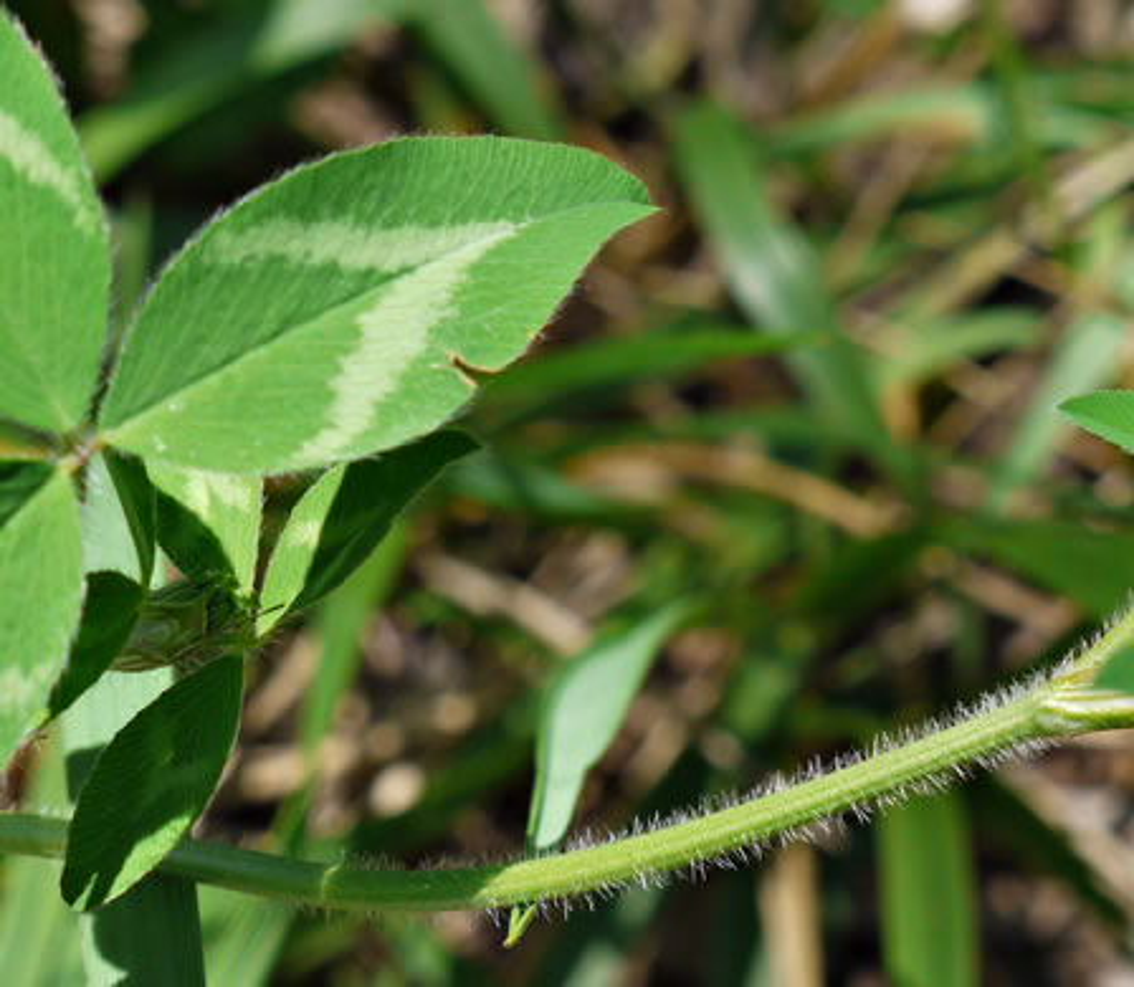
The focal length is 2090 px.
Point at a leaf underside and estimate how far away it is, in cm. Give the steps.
Location: (153, 783)
Edge pixels: (72, 902), (236, 659)
Size in the image = √((236 − 72)² + (902 − 659)²) = 293 px
Actual size ≈ 1.5 cm
Distance = focal length × actual size / size in the image = 2090 × 1.5 / 293 = 10.7 cm
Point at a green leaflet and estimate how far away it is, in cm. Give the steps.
Location: (360, 299)
Edge pixels: (102, 426), (618, 168)
Size in the image = √((618 − 102)² + (426 − 168)²) = 577 px
Actual size ≈ 3.0 cm
Distance = focal length × actual size / size in the image = 2090 × 3.0 / 577 = 10.9 cm
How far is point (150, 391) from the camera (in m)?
0.108
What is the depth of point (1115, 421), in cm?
10.5
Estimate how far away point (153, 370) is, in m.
0.108
